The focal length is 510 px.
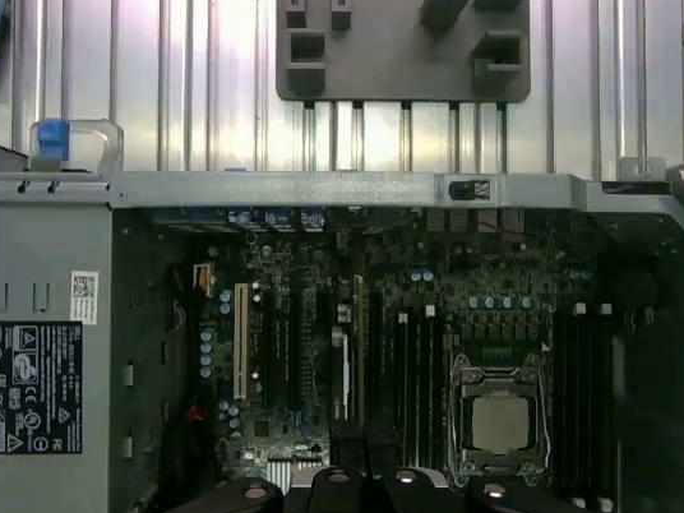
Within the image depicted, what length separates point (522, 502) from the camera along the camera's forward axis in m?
0.104

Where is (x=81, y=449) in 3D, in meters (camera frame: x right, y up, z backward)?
(-0.126, -0.093, -0.240)

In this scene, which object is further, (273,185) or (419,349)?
(419,349)

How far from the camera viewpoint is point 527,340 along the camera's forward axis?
0.397m

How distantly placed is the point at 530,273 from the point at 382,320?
0.122 m

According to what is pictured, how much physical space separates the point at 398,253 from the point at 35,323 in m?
0.250

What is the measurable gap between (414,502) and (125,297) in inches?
7.98

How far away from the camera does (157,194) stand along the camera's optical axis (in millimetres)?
237

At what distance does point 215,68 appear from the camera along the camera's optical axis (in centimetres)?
40.9

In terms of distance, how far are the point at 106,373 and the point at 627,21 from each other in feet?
1.556

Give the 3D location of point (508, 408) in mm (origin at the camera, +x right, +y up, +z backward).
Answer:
(127, -116, -388)

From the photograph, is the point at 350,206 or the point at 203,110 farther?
the point at 203,110

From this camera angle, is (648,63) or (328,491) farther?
(648,63)

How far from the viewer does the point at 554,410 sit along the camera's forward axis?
0.397 m

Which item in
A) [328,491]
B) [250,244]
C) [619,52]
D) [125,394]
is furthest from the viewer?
[619,52]

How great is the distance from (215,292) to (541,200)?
0.244m

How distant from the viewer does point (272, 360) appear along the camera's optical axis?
387 millimetres

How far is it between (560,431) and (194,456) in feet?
0.905

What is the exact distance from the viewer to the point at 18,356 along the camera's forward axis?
0.238 meters

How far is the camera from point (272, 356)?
1.272 ft

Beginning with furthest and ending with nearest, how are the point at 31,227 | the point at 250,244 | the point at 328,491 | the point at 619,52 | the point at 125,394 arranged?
the point at 619,52, the point at 250,244, the point at 125,394, the point at 31,227, the point at 328,491

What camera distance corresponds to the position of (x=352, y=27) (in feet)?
1.339

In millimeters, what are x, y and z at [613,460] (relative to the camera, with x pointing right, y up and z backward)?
(210, -158, -396)
